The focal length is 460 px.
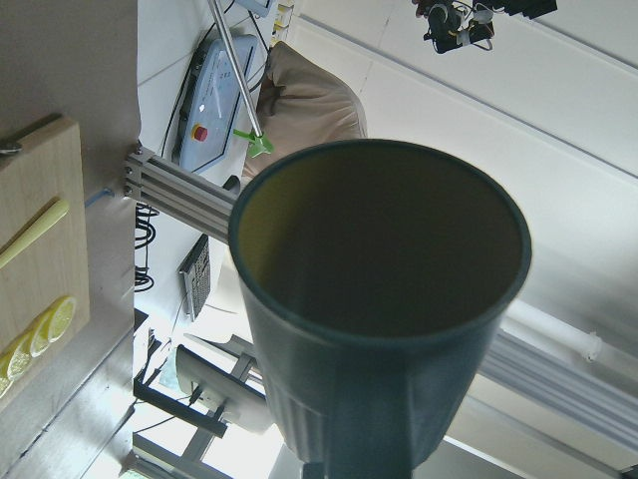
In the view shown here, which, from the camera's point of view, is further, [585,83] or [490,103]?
[490,103]

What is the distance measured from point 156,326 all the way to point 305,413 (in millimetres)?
1345

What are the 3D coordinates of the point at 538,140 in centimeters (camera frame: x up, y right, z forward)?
(50.9, 109.4, 231.2)

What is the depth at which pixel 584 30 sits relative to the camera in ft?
6.45

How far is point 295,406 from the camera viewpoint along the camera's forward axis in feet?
0.44

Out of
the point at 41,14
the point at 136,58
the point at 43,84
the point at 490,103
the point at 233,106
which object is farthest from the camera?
the point at 490,103

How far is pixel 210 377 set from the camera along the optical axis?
1.24 m

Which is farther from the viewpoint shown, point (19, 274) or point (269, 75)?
point (269, 75)

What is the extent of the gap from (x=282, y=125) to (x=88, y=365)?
90.2 cm

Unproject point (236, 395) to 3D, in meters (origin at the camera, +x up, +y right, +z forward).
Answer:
(-0.413, -0.223, 1.251)

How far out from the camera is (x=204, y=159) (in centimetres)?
103.4

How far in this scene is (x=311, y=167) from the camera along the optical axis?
0.15m

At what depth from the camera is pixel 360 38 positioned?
2.33 metres

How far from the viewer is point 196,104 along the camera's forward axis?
0.87 metres

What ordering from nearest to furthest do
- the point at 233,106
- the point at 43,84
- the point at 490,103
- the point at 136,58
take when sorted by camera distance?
1. the point at 43,84
2. the point at 136,58
3. the point at 233,106
4. the point at 490,103

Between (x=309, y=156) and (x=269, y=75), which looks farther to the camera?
(x=269, y=75)

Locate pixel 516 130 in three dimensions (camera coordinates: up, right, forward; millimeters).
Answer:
(561, 989, 2323)

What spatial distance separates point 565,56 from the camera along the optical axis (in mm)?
2053

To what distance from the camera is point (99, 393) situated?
886 mm

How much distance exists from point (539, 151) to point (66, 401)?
231.9cm

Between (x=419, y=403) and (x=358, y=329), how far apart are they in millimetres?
60

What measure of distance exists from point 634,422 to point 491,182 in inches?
22.64

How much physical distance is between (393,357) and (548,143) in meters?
2.52
